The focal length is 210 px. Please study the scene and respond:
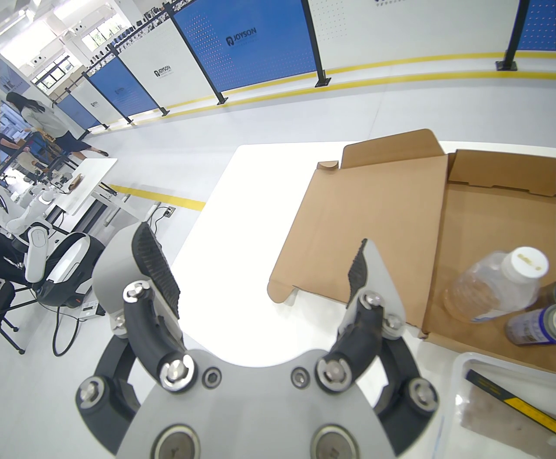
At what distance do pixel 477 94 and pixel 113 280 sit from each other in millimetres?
2233

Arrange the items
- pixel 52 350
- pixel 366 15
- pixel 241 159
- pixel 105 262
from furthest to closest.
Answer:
pixel 52 350 → pixel 366 15 → pixel 241 159 → pixel 105 262

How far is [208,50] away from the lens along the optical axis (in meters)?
2.36

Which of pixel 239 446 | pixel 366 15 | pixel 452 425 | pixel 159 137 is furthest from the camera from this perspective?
pixel 159 137

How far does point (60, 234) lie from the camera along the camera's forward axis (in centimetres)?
206.4

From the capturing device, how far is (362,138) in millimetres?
1550

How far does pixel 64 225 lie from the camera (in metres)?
2.86

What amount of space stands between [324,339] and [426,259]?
0.21m

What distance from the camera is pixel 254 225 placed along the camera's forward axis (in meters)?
0.54

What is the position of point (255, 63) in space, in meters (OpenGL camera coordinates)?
(-0.090, 1.914, -2.298)

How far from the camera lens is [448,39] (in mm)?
1397

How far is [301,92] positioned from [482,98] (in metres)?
1.52

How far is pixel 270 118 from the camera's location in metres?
2.15

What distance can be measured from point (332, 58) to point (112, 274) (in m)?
2.58

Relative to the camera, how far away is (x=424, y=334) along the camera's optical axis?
271 mm

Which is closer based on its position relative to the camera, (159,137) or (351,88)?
(351,88)

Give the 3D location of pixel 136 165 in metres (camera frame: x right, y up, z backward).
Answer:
(-1.857, 0.962, -2.983)

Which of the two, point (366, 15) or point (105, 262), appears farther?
point (366, 15)

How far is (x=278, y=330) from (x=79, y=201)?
1995 mm

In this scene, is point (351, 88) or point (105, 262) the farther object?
point (351, 88)

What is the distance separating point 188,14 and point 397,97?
230.0 centimetres

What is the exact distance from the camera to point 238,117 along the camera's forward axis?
2431 millimetres

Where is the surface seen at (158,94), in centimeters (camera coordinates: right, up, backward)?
(-173.2, 228.1, -333.5)
